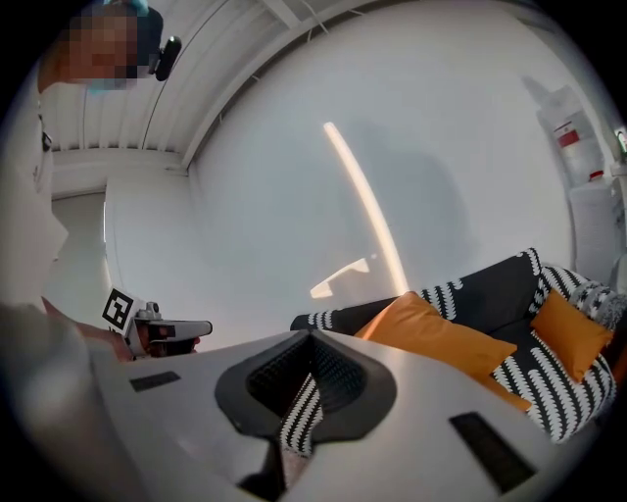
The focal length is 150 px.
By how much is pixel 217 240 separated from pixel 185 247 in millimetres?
310

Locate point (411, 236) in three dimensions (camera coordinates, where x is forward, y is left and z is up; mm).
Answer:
(613, -464, 95)

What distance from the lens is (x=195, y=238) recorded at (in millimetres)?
1235

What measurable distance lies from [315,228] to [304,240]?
4.12 inches

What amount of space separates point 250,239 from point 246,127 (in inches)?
36.44

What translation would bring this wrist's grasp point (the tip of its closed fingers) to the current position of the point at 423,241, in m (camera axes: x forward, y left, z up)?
(0.485, -0.523, 0.125)

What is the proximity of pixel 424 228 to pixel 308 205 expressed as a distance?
0.62 metres

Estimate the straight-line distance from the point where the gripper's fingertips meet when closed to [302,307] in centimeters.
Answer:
93.0

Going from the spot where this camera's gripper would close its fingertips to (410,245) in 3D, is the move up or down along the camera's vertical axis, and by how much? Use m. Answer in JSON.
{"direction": "up", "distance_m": 0.107}

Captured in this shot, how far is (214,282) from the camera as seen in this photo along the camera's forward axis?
1293 millimetres

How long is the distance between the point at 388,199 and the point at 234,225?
3.735ft

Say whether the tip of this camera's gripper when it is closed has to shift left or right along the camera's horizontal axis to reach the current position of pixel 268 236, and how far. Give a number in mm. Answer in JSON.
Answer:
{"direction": "left", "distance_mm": 299}

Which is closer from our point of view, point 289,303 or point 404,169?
point 404,169

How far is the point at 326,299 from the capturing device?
34.92 inches

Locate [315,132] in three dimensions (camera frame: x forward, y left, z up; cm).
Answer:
(70.1, -1.7, 71.5)

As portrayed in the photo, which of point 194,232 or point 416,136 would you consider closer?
point 416,136

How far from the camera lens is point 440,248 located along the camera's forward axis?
1.835ft

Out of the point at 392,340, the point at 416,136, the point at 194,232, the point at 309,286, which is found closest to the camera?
the point at 392,340

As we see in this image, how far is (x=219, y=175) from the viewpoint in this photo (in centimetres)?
112.8

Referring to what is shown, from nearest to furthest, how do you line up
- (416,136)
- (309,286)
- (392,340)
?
(392,340) → (416,136) → (309,286)

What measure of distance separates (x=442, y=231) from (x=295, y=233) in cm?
78.3

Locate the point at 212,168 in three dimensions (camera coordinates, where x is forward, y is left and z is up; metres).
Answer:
(1.169, 1.005, 0.886)

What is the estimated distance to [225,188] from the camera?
1.12m

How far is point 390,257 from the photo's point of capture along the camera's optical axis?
26.66 inches

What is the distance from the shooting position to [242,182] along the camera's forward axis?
3.332 ft

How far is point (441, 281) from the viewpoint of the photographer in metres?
0.58
